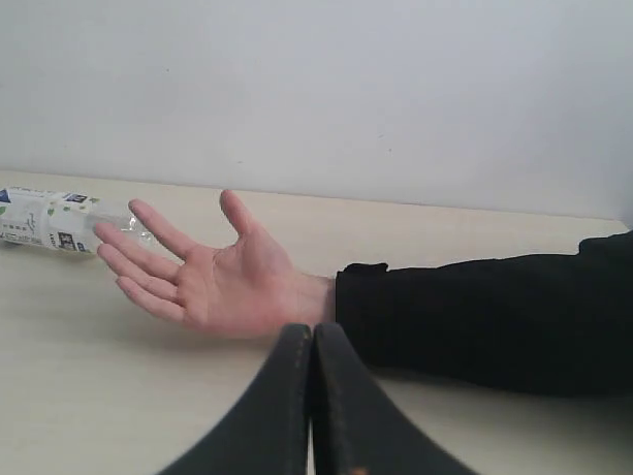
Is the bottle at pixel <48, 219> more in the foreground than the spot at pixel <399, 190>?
yes
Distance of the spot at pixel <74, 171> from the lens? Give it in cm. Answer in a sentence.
The distance from the camera to the spot at pixel <74, 171> is 73.6 cm.
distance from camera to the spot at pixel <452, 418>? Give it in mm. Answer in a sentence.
Measured from the camera, the spot at pixel <452, 418> is 416 mm away.
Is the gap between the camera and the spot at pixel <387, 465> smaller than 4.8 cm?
no
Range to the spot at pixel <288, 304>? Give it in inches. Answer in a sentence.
The spot at pixel <288, 304> sits 15.0 in from the camera.
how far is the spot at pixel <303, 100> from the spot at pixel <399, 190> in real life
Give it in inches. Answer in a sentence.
From the spot at pixel <399, 190> to the spot at pixel <303, 100> it is 7.4 in.
